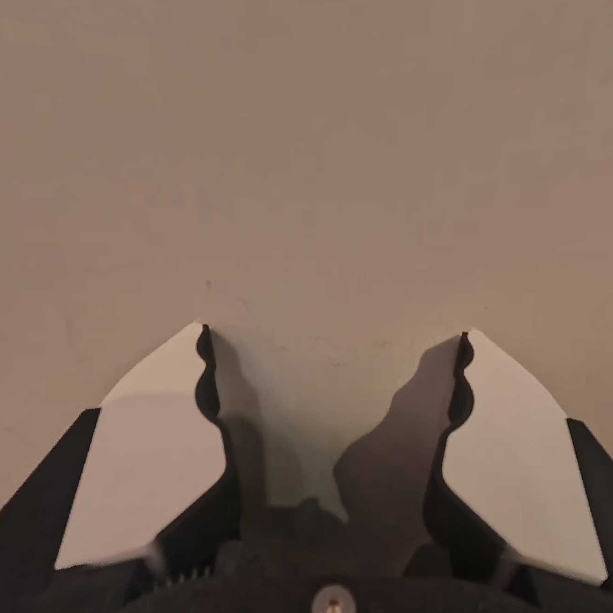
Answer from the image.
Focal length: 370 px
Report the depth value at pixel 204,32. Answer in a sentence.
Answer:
From where the picture was taken, pixel 204,32 is about 7.3 inches away.
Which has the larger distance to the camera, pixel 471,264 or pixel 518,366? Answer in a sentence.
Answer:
Of the two, pixel 471,264 and pixel 518,366, the farther is pixel 471,264.
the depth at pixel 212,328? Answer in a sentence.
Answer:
Pixel 212,328 sits 5.8 inches from the camera.
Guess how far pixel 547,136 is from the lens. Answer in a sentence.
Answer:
Looking through the camera, pixel 547,136 is about 6.3 inches away.
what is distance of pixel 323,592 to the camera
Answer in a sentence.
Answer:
From the viewpoint of this photo, pixel 323,592 is 1.8 inches away.
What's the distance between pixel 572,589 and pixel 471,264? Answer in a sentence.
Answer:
Measured in 3D, the distance from pixel 572,589 to pixel 471,264 is 4.6 inches.
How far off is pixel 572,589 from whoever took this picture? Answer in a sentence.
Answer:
The photo places pixel 572,589 at a depth of 1.9 inches.
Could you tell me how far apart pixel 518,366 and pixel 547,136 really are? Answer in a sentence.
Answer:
A string stretched from pixel 518,366 to pixel 547,136 would measure 4.5 inches.
